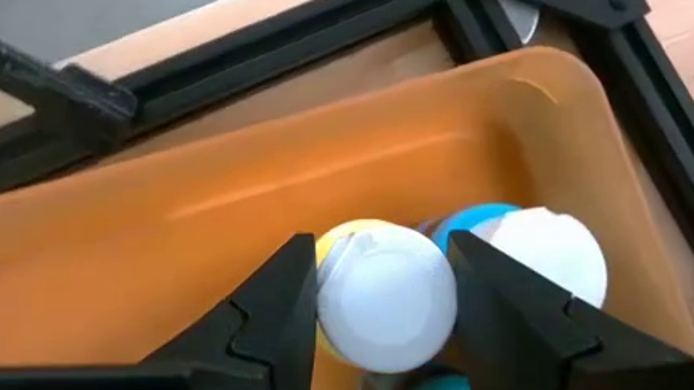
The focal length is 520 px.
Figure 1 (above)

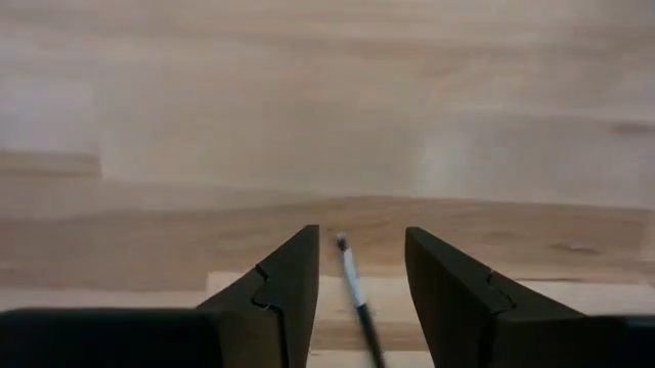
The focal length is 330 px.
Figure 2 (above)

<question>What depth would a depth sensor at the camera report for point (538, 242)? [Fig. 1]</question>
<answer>Somewhere near 11.0 cm.</answer>
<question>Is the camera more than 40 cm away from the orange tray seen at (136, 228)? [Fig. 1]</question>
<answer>no</answer>
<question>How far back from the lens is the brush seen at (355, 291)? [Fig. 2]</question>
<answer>I'd say 18.5 cm.</answer>
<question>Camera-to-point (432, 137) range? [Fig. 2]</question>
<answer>16.9 cm from the camera.</answer>
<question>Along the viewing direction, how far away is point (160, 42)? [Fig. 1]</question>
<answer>Roughly 19.2 cm.</answer>
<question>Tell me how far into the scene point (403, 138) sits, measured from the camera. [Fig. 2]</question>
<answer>Depth: 16.8 cm.</answer>
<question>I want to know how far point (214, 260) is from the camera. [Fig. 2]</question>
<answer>17.1 cm.</answer>
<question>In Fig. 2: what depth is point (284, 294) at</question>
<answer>Somewhere near 6.3 cm.</answer>
